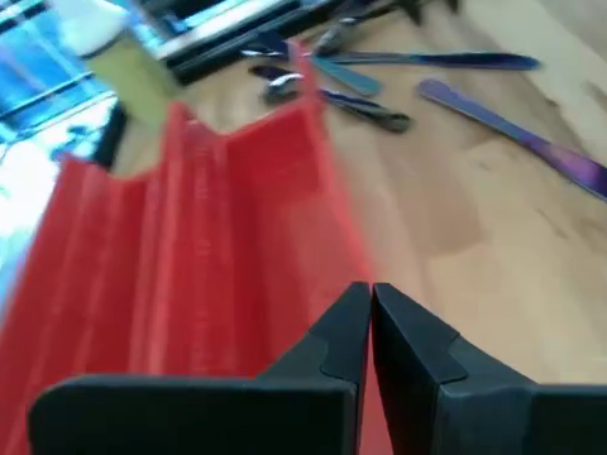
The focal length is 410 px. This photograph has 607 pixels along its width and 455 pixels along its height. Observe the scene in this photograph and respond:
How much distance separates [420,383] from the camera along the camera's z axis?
6.2 cm

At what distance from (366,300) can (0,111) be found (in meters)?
4.174

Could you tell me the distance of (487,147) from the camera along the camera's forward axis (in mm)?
298

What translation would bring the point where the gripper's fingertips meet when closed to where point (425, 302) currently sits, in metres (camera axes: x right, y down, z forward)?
(0.058, 0.026, 0.139)

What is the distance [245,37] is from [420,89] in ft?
0.948

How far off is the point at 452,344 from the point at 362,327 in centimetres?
1.6

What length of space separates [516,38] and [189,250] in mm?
338

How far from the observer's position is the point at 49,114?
11.249ft

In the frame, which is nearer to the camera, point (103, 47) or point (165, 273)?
point (165, 273)

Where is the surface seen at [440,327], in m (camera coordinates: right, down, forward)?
(0.026, 0.019, 0.075)

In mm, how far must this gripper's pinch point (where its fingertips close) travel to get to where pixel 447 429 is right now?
56

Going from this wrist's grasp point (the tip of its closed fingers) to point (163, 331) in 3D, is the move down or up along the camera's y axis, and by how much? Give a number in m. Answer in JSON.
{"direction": "down", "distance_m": 0.030}

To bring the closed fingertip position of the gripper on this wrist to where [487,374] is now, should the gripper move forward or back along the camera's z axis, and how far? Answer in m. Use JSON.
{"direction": "back", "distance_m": 0.051}

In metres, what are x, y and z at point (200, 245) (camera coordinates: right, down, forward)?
(-0.063, 0.011, 0.257)

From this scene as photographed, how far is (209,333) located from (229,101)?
0.349 metres

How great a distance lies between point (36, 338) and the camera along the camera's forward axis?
25.5cm

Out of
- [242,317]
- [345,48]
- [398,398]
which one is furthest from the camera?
[345,48]

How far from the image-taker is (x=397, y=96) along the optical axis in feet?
1.237

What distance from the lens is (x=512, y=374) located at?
0.059m

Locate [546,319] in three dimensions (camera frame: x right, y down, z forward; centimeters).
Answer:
(13.3, 5.0, 21.2)

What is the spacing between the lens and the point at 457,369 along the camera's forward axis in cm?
6.0

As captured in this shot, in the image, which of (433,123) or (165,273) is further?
(433,123)

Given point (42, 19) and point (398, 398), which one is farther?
point (42, 19)

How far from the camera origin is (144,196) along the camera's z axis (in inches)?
14.68

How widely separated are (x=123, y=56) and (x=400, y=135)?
314mm

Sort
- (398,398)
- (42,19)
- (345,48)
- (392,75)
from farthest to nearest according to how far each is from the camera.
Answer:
(42,19) → (345,48) → (392,75) → (398,398)

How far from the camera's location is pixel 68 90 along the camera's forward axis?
327.9 cm
